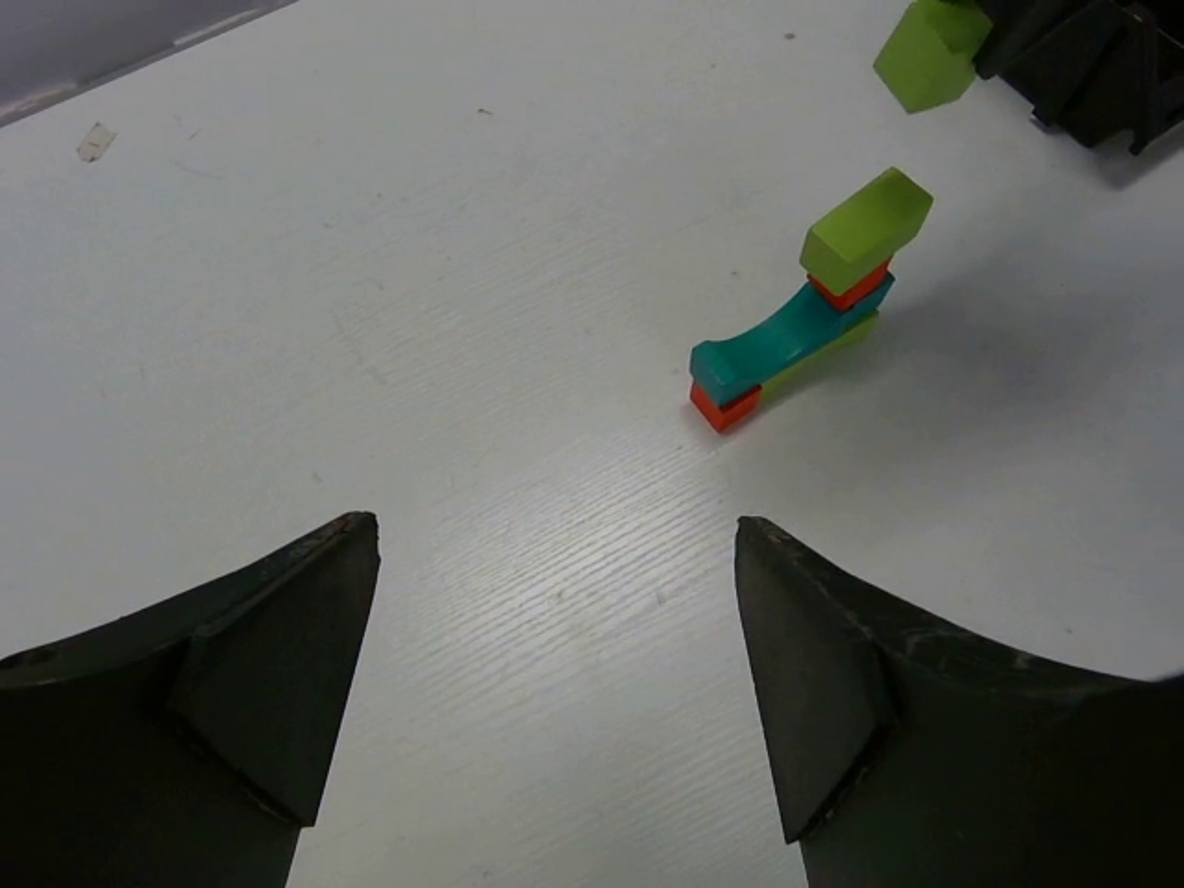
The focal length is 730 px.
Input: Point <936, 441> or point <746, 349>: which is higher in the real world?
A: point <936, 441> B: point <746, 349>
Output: B
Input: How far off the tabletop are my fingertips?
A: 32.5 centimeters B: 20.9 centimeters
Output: B
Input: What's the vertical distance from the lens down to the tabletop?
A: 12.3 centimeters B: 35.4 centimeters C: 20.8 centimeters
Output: B
